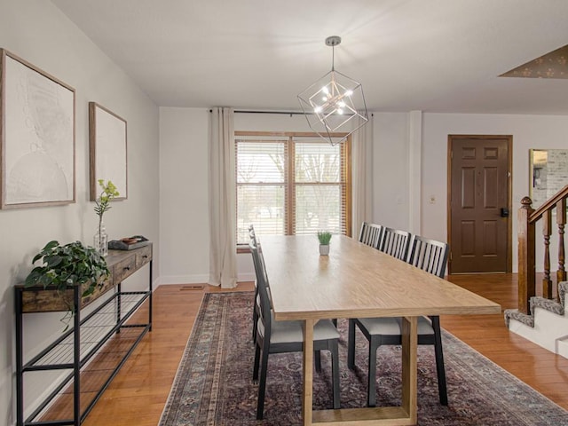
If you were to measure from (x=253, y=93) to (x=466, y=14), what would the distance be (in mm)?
2384

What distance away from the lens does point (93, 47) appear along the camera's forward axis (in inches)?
109

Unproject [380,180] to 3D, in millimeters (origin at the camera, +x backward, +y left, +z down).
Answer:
(-5160, -1395, -469)

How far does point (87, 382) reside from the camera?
2.31m

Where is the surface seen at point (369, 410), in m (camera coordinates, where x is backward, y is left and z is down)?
(-1.87, -0.45, 1.04)

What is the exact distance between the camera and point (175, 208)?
486cm

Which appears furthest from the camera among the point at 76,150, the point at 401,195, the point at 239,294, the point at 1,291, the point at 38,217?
the point at 401,195

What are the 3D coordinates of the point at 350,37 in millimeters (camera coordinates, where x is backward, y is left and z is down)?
(-2693, -500, -1326)

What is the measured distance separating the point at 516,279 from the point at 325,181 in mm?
2971

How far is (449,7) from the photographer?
7.46 feet

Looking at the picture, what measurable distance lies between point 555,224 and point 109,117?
20.0 feet

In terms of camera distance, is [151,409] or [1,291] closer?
[1,291]

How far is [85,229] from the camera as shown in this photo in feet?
8.50

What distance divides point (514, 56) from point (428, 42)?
2.95 ft

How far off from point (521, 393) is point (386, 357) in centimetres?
82

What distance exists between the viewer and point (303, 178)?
16.7 ft

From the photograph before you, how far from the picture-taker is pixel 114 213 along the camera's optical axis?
3111 mm

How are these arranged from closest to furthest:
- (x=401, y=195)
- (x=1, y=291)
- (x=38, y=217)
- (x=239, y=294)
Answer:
(x=1, y=291), (x=38, y=217), (x=239, y=294), (x=401, y=195)

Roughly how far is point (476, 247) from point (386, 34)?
12.5ft

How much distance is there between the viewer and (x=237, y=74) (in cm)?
350

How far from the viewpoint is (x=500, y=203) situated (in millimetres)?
5289

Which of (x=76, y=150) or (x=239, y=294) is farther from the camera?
(x=239, y=294)

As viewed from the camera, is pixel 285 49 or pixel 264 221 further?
pixel 264 221
